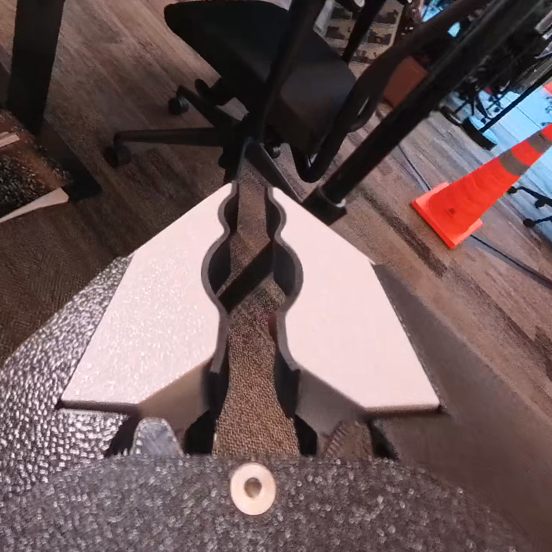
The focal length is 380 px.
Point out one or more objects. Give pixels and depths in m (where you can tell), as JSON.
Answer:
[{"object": "orange cone", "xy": [488, 178], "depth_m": 1.659}, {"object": "notebook", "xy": [0, 168], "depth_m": 0.754}, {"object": "office chair", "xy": [268, 51]}]

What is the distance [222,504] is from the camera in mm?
52

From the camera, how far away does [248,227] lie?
1.184 metres

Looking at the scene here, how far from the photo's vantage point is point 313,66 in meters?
0.906

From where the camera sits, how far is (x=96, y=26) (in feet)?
4.122

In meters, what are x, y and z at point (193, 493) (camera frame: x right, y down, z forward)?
(-0.011, 0.027, 0.053)

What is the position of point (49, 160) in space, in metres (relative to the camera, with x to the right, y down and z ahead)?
(-0.525, -0.271, 0.806)

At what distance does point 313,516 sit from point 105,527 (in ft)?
0.083

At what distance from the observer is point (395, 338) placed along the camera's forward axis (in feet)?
0.260

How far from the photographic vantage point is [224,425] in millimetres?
845

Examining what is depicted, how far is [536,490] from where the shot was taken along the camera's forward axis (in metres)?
0.060

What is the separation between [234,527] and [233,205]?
0.279ft

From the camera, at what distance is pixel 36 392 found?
0.217 ft
